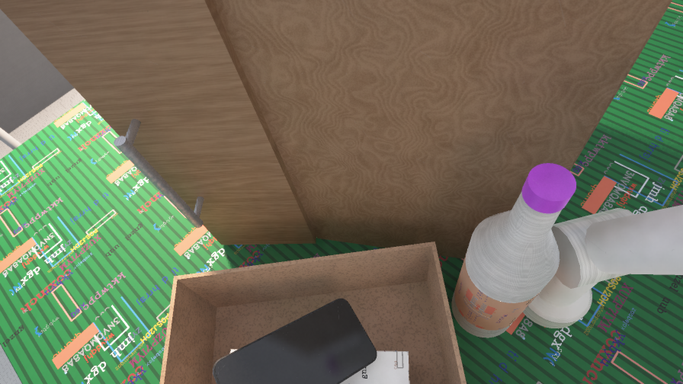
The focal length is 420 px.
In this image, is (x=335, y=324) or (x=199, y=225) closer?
(x=335, y=324)

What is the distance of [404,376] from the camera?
43.1cm

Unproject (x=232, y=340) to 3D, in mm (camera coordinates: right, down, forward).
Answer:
(-145, 196, 550)

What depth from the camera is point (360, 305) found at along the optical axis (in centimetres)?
55.1

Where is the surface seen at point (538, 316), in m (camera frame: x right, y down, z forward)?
(0.233, 0.147, 0.491)

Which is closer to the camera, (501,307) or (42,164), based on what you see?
(501,307)

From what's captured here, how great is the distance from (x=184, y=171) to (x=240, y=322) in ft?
0.75

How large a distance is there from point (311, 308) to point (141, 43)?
0.38 meters

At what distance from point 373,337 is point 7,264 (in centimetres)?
59.3

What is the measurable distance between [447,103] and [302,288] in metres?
0.32

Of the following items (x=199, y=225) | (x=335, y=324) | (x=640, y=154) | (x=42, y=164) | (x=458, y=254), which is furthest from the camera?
(x=42, y=164)

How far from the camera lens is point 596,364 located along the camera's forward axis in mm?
482

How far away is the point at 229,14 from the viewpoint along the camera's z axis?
11.45 inches

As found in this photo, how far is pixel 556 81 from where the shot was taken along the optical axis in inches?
11.12

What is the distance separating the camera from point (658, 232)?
278 millimetres

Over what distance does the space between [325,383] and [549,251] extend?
0.24 metres

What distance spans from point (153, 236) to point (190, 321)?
0.701ft

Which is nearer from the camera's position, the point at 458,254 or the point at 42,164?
the point at 458,254

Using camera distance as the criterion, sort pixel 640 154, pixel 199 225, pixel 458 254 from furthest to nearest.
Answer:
pixel 640 154
pixel 458 254
pixel 199 225

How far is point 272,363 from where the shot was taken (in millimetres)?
402

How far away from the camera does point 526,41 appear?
0.856 feet

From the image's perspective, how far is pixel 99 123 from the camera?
0.80 meters

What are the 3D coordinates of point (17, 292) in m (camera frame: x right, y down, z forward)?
(-0.494, 0.153, 0.634)
